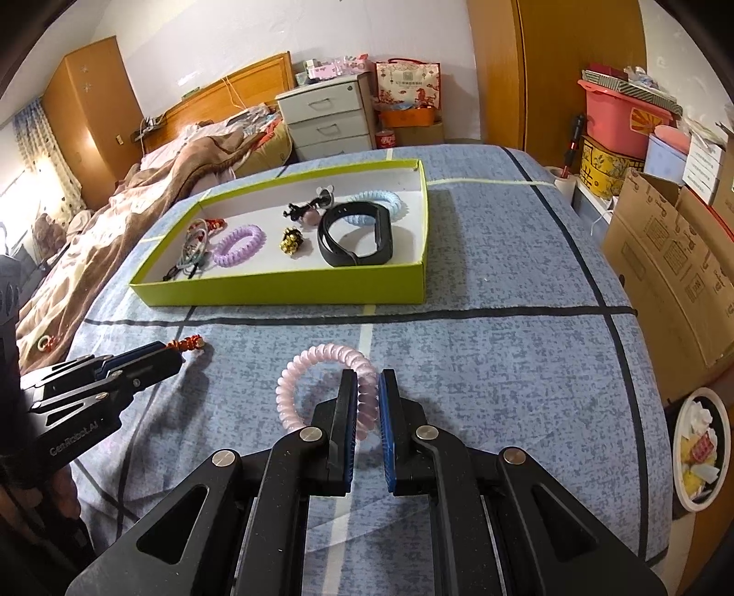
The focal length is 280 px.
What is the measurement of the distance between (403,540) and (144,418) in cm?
18.4

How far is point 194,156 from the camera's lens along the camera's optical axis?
72.2 cm

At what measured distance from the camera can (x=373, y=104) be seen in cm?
118.7

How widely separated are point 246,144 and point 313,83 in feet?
1.536

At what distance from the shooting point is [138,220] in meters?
0.605

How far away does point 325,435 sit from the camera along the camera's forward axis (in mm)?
77

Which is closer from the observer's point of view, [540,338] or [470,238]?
[540,338]

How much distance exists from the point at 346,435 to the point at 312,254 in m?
0.162

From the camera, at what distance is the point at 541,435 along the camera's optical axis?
0.102 meters

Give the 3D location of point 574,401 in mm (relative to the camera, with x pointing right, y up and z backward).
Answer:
(104, -47, -106)

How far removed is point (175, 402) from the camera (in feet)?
0.495

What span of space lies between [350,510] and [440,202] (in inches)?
9.26

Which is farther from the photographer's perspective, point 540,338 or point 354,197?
point 354,197

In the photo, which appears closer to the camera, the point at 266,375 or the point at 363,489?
the point at 363,489

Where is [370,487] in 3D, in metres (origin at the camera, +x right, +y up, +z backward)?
(0.002, -0.079, -0.107)

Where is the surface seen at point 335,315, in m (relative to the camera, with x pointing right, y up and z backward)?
(-0.018, -0.004, -0.173)

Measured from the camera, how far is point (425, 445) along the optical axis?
0.071m

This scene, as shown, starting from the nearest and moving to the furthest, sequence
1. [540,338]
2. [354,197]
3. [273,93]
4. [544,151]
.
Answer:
[540,338] → [354,197] → [544,151] → [273,93]

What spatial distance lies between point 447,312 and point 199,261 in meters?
0.232

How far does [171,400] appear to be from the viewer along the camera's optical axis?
0.500 ft

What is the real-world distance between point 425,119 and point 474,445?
5.103ft

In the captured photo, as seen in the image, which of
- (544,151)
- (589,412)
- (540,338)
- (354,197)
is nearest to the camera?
(589,412)

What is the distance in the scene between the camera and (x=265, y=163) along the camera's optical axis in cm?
104.4
